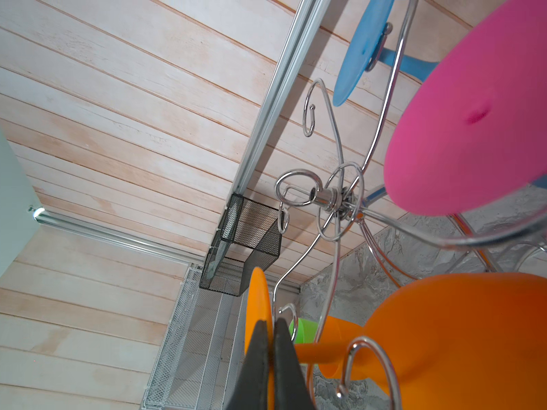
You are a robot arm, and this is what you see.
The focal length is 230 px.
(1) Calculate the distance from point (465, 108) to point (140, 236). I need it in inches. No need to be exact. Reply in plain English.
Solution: A string stretched from point (465, 108) to point (140, 236) would measure 36 inches.
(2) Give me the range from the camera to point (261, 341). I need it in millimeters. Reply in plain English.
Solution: The depth of point (261, 341) is 79 millimeters.
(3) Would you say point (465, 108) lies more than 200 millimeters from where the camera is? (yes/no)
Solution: no
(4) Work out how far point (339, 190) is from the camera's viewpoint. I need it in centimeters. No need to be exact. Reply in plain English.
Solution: From the viewpoint of this photo, point (339, 190) is 17 centimeters away.
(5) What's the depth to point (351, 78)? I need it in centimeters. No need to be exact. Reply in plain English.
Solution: Looking through the camera, point (351, 78) is about 16 centimeters away.
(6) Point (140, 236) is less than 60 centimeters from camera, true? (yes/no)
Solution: no
